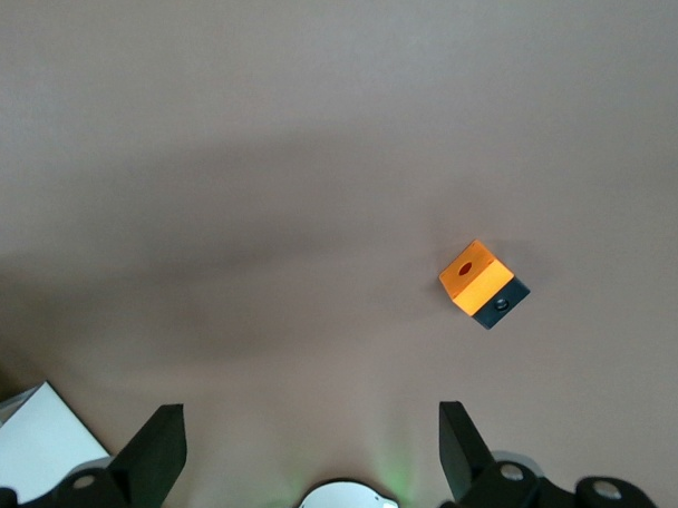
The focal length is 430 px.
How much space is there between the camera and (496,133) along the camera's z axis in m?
0.516

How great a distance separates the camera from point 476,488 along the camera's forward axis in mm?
100

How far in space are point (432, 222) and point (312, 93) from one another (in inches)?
8.54

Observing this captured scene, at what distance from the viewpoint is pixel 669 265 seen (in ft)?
1.912

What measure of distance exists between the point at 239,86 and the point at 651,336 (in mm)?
665

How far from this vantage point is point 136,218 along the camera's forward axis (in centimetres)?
54.6

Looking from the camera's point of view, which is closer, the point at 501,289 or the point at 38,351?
the point at 501,289

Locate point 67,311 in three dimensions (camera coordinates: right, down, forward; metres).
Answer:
(-0.374, 0.079, 0.591)

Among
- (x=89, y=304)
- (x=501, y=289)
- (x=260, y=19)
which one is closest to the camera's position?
(x=260, y=19)

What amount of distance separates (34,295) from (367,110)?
1.661ft

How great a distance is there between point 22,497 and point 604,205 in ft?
2.668

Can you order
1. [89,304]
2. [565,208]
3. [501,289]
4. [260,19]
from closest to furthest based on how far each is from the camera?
[260,19], [501,289], [565,208], [89,304]

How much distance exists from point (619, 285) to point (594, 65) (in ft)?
0.974

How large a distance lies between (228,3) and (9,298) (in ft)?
1.578

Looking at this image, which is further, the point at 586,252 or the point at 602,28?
the point at 586,252

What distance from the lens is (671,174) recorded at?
1.760ft

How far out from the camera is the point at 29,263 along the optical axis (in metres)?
0.565

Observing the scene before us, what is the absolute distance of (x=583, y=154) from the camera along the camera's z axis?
1.727 ft

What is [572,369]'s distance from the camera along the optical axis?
642 mm

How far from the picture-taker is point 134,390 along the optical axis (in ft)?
2.100

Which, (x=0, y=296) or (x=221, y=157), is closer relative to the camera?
(x=221, y=157)

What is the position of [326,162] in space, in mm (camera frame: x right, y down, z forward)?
(-16, -112, 525)

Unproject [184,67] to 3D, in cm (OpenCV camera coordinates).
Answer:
(-17.4, -21.1, 48.3)
